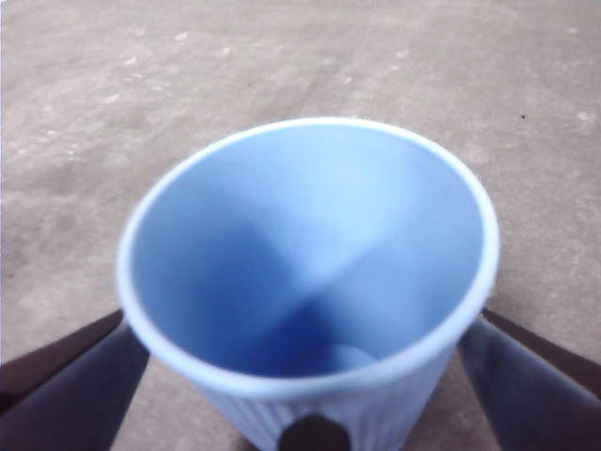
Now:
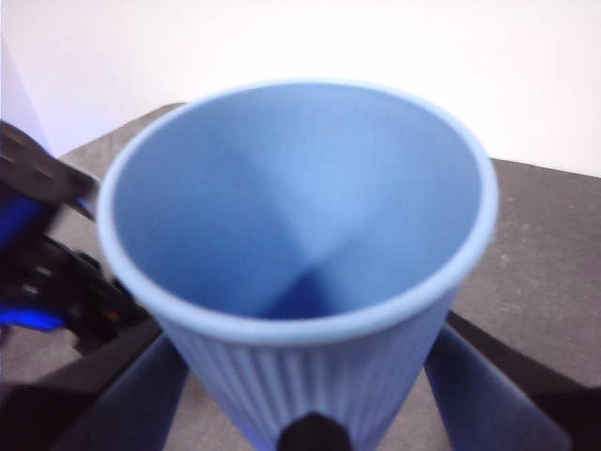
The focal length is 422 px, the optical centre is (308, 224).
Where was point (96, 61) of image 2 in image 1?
out of view
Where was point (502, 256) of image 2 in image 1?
[579, 115]
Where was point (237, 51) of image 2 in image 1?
out of view
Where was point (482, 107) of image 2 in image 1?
out of view
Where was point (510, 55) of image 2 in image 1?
out of view
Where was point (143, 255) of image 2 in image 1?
moved
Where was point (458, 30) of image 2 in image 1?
out of view
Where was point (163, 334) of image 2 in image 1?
on the gripper
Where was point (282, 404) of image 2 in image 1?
moved
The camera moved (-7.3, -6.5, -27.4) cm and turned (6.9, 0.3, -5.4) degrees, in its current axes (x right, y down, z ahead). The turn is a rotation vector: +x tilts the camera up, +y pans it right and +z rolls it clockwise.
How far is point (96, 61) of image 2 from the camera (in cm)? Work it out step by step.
In image 1: out of view, so can't triangulate
Depth by eye ≈ 109.5 cm
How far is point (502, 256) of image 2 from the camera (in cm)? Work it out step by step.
In image 1: (579, 115)
Lens distortion: small
With the camera's turn undone = (579, 115) rotated by (-6.9, -0.3, 5.4) degrees = (577, 193)
Parallax in x = 577 - 502 = 75 px
Pixels from centre = 577 - 308 = 269 px
Depth = (focal length * move right - pixels from centre * move ahead) / parallax = (422 * (-7.3) - 269 * (-27.4)) / 75 = (-3080.6 - (-7370.6)) / 75 = 4290 / 75 = 57.2 cm
